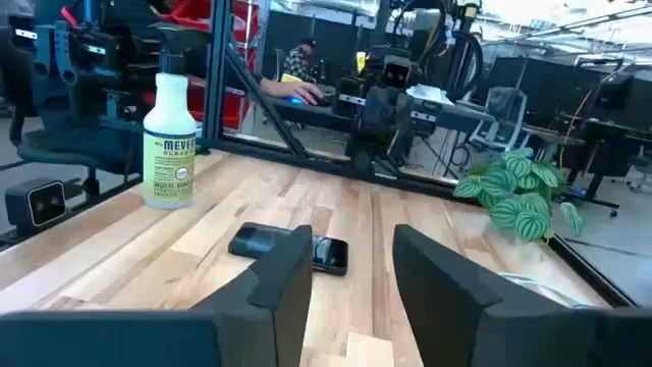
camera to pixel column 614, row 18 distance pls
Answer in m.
Around 2.800 meters.
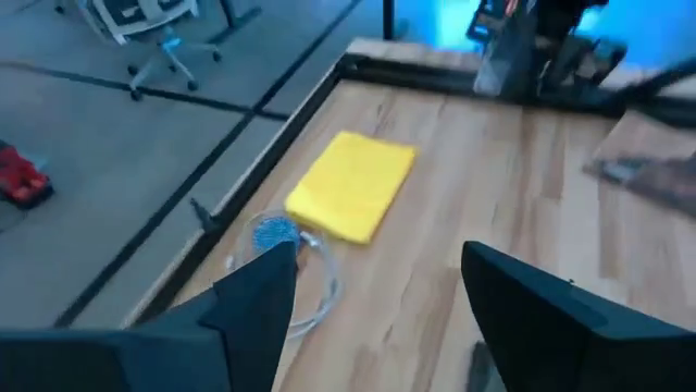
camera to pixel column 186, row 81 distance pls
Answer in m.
Around 2.617 meters.
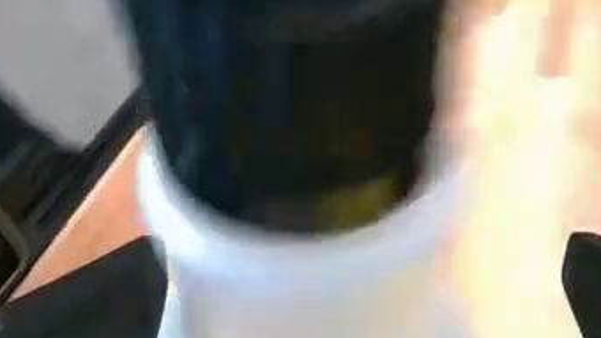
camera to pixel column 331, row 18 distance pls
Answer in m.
Around 0.070 meters.
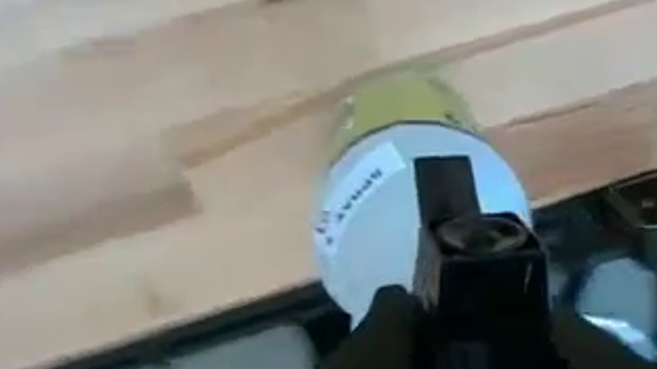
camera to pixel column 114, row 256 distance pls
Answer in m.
Around 0.347 meters.
